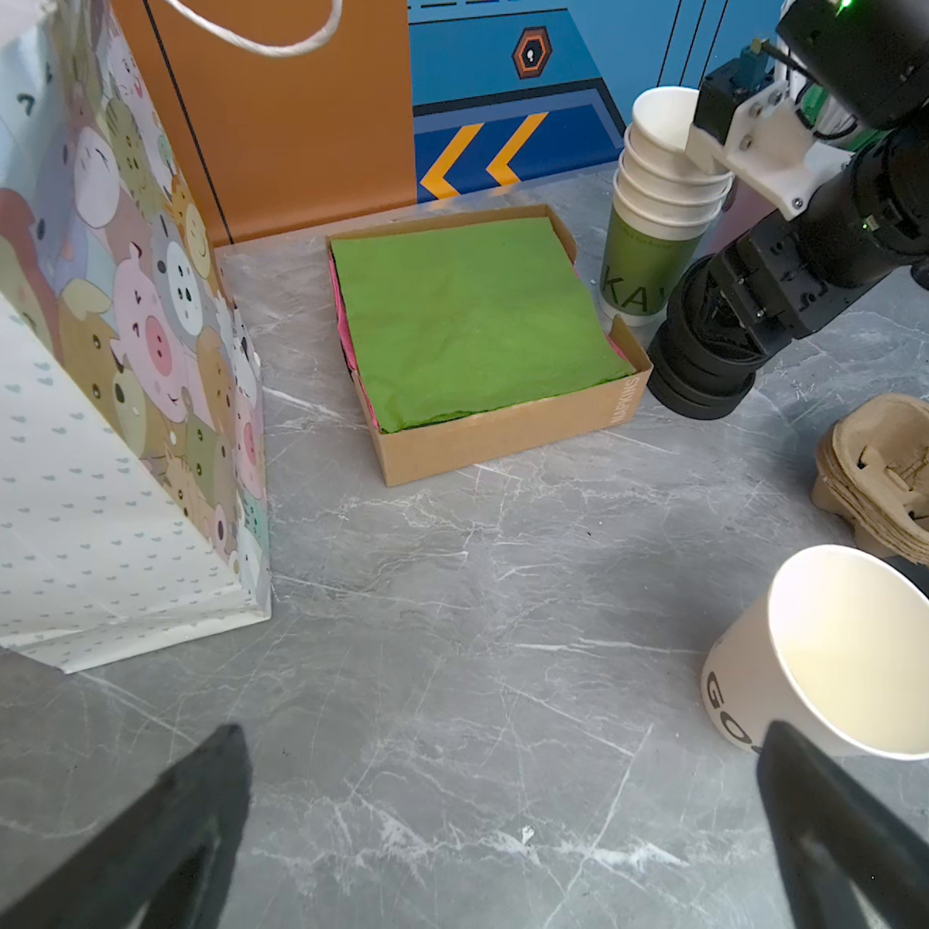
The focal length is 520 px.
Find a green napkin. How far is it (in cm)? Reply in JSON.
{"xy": [475, 334], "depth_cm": 40.0}
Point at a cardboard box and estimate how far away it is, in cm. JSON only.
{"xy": [419, 453], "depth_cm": 35.4}
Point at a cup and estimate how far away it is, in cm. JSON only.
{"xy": [837, 656], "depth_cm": 29.0}
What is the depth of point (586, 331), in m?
0.420
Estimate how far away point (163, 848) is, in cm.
6.9
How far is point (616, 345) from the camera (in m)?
0.429
